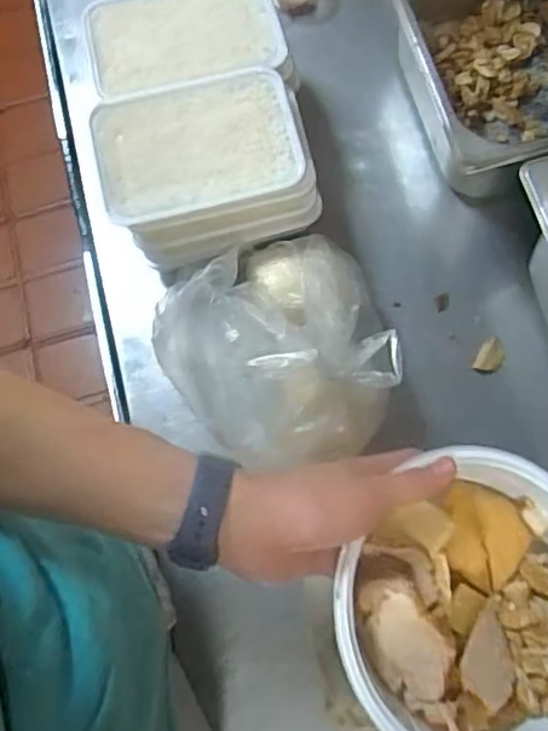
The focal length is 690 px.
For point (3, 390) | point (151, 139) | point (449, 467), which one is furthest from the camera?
point (151, 139)

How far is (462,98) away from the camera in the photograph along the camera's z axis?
0.67 metres

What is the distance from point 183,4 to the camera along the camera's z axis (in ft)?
1.94

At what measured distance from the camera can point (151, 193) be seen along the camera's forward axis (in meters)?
0.55

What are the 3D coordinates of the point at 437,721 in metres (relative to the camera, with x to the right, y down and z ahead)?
(0.095, 0.196, 0.439)

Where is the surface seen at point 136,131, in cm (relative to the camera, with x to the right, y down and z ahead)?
(-11.5, -19.8, 56.1)

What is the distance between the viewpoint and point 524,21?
69.0 centimetres

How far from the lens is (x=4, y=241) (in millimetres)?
1597

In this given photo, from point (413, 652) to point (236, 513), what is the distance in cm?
13.9

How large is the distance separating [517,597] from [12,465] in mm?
315

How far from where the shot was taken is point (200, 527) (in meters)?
0.40

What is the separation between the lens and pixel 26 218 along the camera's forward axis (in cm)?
159.7

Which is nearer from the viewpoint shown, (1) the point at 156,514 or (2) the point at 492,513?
(1) the point at 156,514

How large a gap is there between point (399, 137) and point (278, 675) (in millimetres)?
503

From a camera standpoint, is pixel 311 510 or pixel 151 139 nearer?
pixel 311 510

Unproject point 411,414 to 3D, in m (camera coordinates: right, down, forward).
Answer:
(0.134, 0.041, 0.681)

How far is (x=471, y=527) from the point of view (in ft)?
1.54

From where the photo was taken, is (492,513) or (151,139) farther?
(151,139)

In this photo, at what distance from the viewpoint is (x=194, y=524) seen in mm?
401

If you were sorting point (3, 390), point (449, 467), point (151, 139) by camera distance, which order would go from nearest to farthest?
point (3, 390)
point (449, 467)
point (151, 139)

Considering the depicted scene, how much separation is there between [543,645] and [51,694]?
0.28 m

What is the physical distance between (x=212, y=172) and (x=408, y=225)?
226 millimetres

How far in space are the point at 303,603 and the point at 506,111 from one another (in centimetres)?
51.0
